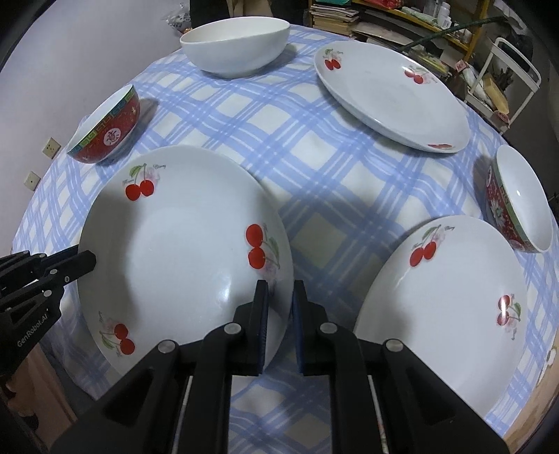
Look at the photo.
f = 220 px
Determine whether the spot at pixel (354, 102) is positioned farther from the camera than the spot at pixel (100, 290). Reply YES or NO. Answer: YES
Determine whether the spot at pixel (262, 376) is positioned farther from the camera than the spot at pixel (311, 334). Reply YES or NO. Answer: YES
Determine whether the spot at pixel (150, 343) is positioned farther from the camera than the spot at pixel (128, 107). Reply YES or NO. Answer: NO
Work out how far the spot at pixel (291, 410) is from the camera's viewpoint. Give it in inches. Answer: 4.4
